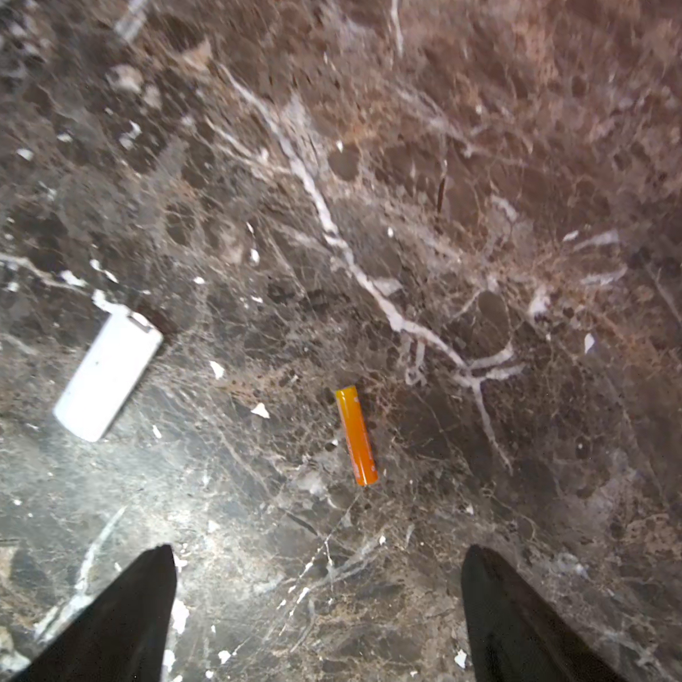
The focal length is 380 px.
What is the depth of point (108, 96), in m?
0.185
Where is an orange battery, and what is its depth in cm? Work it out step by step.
Pixel: (348, 396)
Opposite edges: (344, 388), (368, 484)
Apparent size = sqrt((368 - 344)**2 + (484 - 388)**2) = 99 px
True size ~ 4.4 cm
Distance from the camera = focal length * true size / apparent size = 380 * 4.4 / 99 = 16.9 cm
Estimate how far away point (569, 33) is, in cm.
19.0
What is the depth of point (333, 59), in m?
0.187
